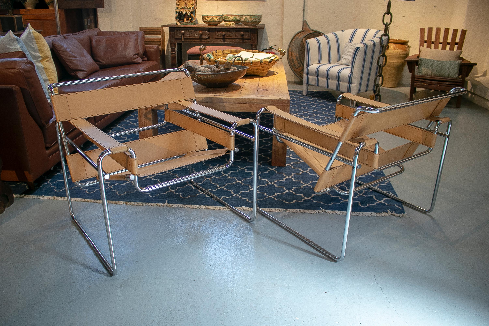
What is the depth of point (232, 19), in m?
5.379
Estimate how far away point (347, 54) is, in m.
4.543
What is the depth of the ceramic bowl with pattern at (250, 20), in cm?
537.9
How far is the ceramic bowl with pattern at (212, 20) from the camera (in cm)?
534.0
